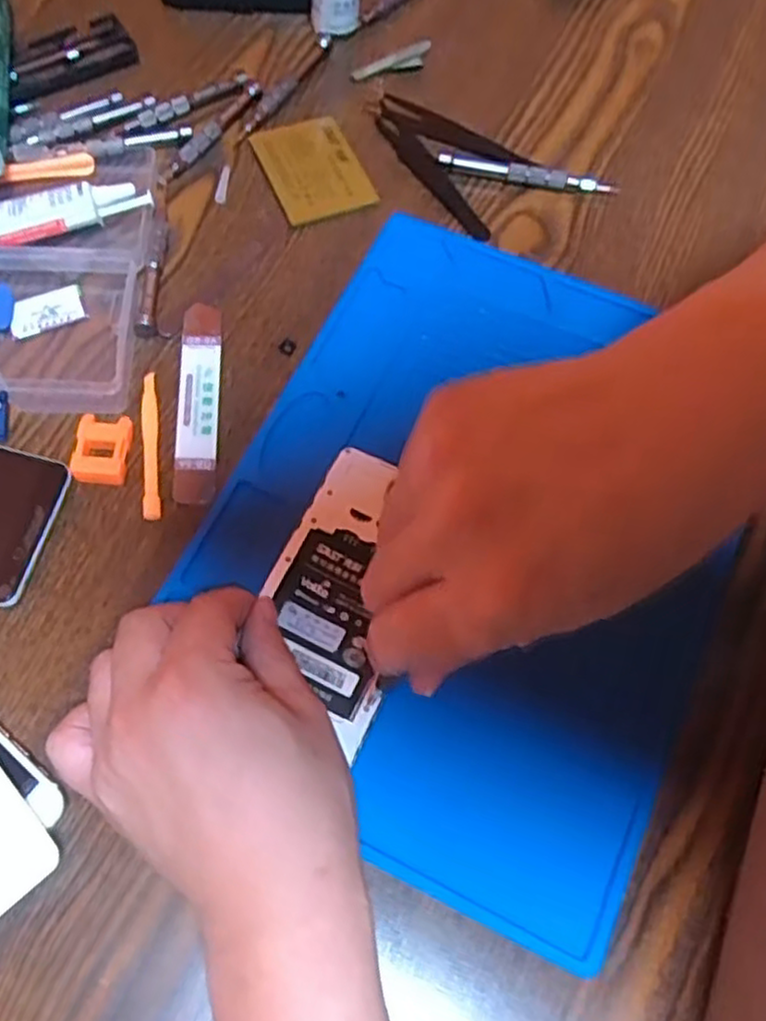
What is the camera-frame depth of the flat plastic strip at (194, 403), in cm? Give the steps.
Opposite edges: (203, 304), (192, 505)
True size parallel to the image plane: about 10.4 cm
Size in pixels = sqrt((203 - 192)^2 + (505 - 304)^2) = 201 px
Focal length: about 730 px
Distance = focal length * true size / size in pixels = 730 * 10.4 / 201 = 37.8 cm
